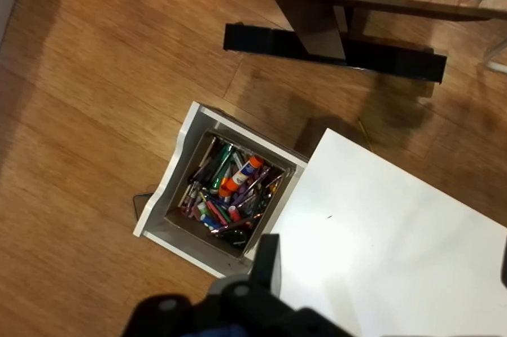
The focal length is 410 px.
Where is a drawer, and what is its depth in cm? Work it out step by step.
Location: (156, 227)
Opposite edges: (185, 259), (251, 130)
Apparent size = √((251 - 185)² + (259 - 130)²) = 145 px
Physical size ≈ 32.3 cm
Depth = focal length × physical size / apparent size = 410 × 32.3 / 145 = 91.3 cm
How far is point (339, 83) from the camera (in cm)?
128.2
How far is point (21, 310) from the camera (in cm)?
153.9
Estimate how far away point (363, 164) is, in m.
0.569
